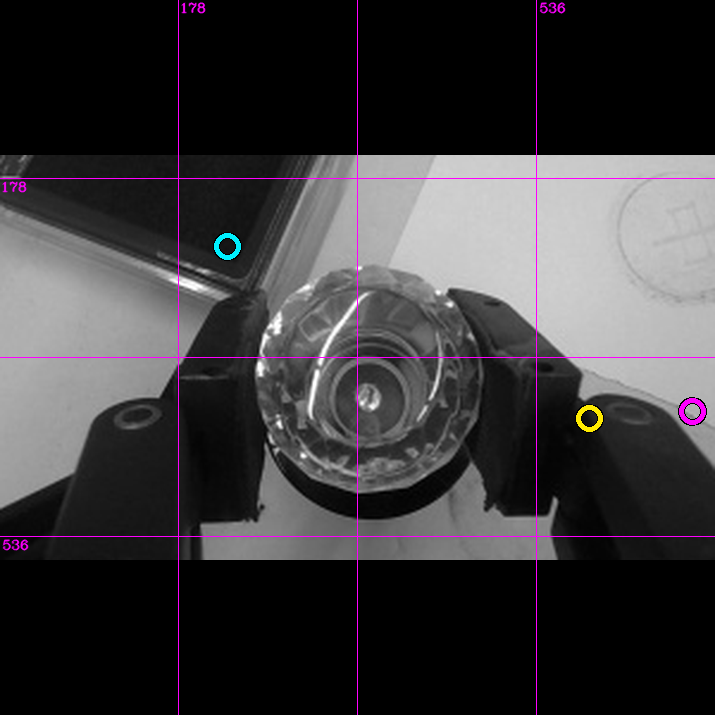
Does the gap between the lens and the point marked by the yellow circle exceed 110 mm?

No.

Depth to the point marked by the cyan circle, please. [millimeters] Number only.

135

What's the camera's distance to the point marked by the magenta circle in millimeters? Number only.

147

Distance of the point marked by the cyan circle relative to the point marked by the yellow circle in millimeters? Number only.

97

